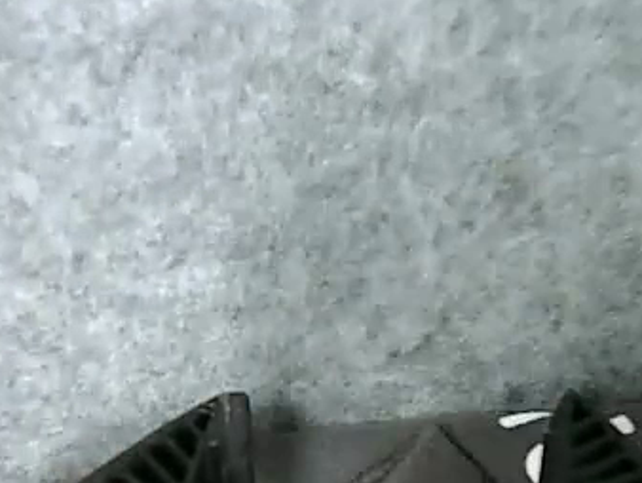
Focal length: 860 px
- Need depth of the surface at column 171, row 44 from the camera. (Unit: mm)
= 130
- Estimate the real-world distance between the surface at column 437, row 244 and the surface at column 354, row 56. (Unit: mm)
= 33
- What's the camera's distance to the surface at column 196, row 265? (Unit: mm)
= 138
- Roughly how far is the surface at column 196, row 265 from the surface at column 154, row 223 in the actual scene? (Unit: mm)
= 9
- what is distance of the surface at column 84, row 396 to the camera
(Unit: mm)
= 142
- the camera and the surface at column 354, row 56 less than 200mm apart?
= yes
